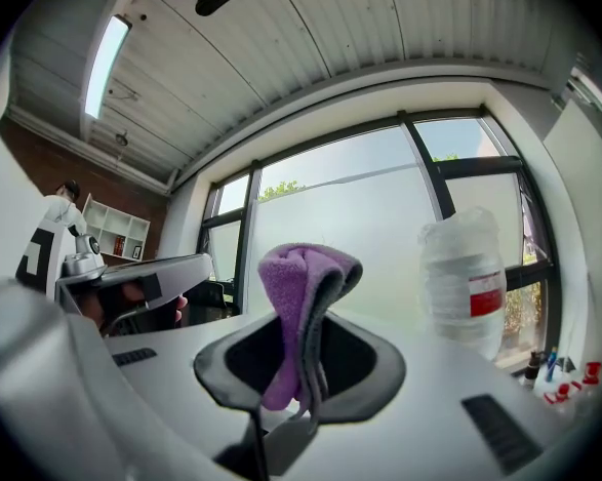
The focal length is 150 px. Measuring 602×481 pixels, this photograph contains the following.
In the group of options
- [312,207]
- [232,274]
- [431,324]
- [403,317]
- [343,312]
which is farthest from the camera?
[232,274]

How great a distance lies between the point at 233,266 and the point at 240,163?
4.203ft

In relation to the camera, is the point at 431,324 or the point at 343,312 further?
the point at 343,312

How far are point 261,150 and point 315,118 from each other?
0.718m

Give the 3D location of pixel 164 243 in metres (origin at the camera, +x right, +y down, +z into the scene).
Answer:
(-2.197, 0.071, 2.006)

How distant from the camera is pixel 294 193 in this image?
1.402 meters

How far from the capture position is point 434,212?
785 mm

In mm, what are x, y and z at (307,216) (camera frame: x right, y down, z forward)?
(52, -198, 1277)

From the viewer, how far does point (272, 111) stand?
1.203 metres

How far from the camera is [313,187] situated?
1.318 metres

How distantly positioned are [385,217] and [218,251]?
1.834 metres

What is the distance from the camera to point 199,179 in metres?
1.922

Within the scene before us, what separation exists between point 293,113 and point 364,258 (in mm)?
1432

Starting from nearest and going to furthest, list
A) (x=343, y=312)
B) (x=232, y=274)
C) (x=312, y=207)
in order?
(x=343, y=312) < (x=312, y=207) < (x=232, y=274)

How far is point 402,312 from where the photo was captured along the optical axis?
79.2cm

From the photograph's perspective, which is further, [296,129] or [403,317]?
[296,129]

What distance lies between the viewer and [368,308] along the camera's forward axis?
897 millimetres

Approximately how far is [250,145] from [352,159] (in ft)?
3.590

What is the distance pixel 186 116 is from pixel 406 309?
9.010ft

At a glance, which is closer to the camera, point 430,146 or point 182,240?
point 430,146

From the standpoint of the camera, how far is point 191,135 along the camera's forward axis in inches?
59.77

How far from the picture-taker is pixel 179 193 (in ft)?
7.068

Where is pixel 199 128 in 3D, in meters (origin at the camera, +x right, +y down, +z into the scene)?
(-1.271, -1.383, 1.440)
